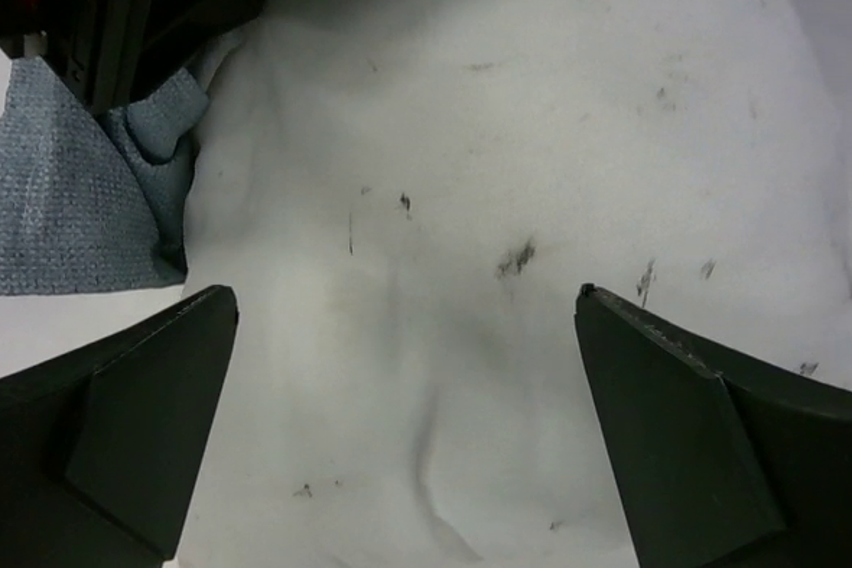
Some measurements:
Verify: TCP axis passes within 20 mm of the white pillow seen at column 537, row 54. Answer yes or no. Answer: No.
Along the direction of approach, how far does the white pillow seen at column 537, row 54 lie ahead of the tips (mm)? Just the number. Answer: 92
